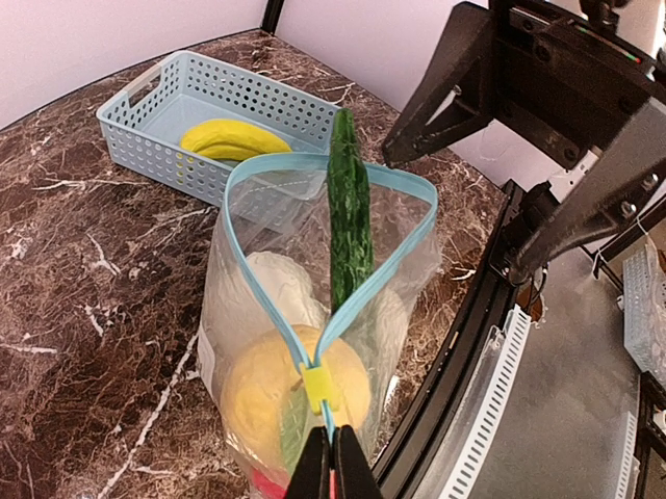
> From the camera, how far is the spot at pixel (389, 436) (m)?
Roughly 0.344 metres from the viewpoint.
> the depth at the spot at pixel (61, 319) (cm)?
About 29.8 centimetres from the camera.
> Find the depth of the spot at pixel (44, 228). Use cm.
The depth is 33.9 centimetres.
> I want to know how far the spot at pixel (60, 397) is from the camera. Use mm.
258 millimetres or so.
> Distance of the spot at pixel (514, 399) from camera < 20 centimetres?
No
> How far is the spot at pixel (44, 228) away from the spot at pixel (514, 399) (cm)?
Around 64.7 centimetres.
